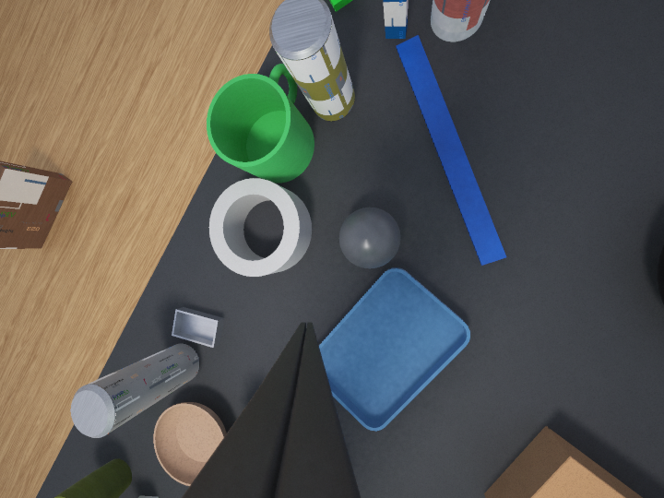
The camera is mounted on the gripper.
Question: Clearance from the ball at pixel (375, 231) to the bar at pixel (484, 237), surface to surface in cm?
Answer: 7.4 centimeters

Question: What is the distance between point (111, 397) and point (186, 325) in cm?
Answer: 13.3 centimeters

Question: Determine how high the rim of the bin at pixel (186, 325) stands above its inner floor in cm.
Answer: 1.3 centimeters

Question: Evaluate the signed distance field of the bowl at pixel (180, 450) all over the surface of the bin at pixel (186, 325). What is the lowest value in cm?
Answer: 7.4 centimeters

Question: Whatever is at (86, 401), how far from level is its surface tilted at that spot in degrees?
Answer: 0°

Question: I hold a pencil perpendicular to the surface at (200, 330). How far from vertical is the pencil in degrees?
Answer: 0°

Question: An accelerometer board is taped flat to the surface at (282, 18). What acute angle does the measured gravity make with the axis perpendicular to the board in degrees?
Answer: 0°

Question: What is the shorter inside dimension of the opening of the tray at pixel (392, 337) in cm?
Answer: 10.9 centimeters

